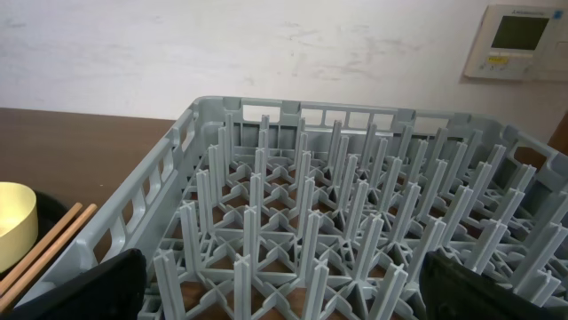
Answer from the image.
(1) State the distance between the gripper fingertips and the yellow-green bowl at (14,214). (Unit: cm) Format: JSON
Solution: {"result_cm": 37.3}
